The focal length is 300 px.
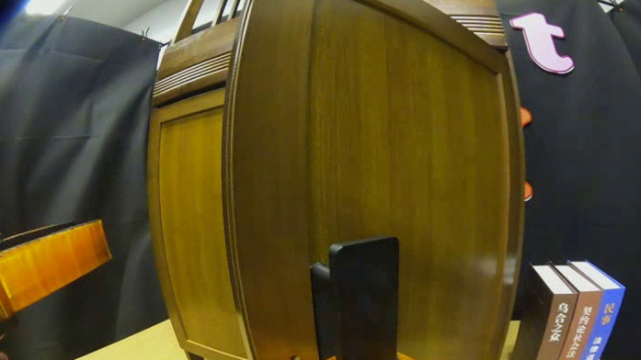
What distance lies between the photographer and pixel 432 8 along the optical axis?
0.683 ft

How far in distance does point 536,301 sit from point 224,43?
70.9 cm

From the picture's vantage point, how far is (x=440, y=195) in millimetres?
203

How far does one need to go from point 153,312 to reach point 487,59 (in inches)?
61.14

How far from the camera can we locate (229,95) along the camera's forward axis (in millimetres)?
126

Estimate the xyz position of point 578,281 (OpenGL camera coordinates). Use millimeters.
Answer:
(388, -158, -290)

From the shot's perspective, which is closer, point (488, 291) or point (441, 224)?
point (441, 224)

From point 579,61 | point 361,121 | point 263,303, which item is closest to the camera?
point 263,303

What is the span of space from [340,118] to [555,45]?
1.001 meters

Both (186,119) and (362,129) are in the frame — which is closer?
(362,129)

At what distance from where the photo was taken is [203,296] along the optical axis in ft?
1.455

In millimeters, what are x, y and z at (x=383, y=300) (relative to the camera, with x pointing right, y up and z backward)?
(26, -58, -112)

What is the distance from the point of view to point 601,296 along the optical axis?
0.234 metres

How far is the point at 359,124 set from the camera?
0.166 m

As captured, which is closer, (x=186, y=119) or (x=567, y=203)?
(x=186, y=119)

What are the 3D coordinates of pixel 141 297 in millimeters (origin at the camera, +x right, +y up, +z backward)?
(-876, -571, -1102)

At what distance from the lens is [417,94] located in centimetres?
19.6

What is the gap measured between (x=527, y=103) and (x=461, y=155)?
2.338 feet

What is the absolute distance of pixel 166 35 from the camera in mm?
1223

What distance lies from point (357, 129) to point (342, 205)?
0.165ft

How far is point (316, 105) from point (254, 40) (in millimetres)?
52

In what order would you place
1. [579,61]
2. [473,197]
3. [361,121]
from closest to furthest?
[361,121]
[473,197]
[579,61]

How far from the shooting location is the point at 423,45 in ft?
0.665
